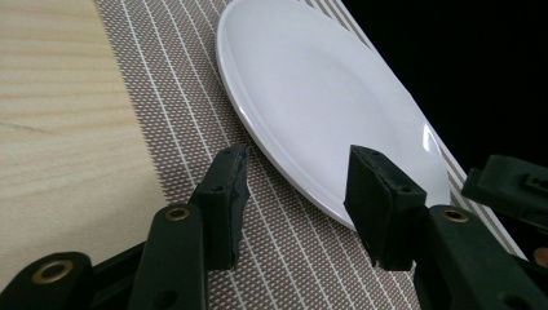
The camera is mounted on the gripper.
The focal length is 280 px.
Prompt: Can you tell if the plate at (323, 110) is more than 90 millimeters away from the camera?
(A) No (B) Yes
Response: B

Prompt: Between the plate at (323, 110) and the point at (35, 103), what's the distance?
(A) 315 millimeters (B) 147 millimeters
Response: B

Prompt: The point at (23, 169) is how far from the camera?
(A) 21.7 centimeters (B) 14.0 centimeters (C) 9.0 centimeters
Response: C

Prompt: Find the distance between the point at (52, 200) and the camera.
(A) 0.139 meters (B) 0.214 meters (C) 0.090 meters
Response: C

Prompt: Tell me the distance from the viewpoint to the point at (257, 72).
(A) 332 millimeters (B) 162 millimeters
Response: B

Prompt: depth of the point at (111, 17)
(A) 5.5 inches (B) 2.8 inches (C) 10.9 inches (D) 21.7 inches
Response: A

